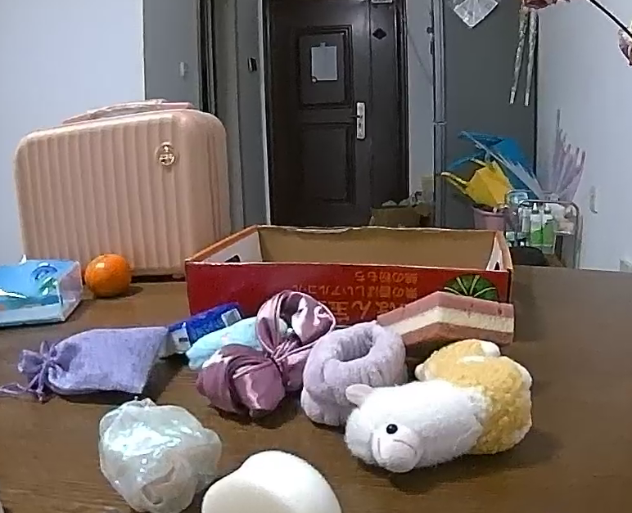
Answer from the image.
Tell me: point (286, 146) or the red box seen at (350, 278), which is nearer the camera? Tell me briefly.
The closer one is the red box seen at (350, 278).
Measure how far point (508, 448) and the red box seen at (350, 278) are from each other. Report lengths in cm. Roughly is fine. Tell me briefly.
About 25 cm.
Compare the depth of point (236, 6) and point (162, 192). Which is farther? Tell me briefly.
Point (236, 6) is deeper.
Distance between point (286, 146) and point (162, 192) please
Report lengths in cm. Roughly is fine. Tell me briefly.
The distance is about 442 cm.
Let me check the distance from point (150, 48) to point (397, 164). Report lengths in cm. Roughly is fine. Tell me briefly.
It comes to 257 cm.
What's the camera depth reading for point (508, 448)? Report lengths in cm. Roughly is fine. Tell me briefly.
Estimated at 37 cm.
Looking at this photo, is point (397, 164) farther from the camera than point (150, 48)?
Yep.
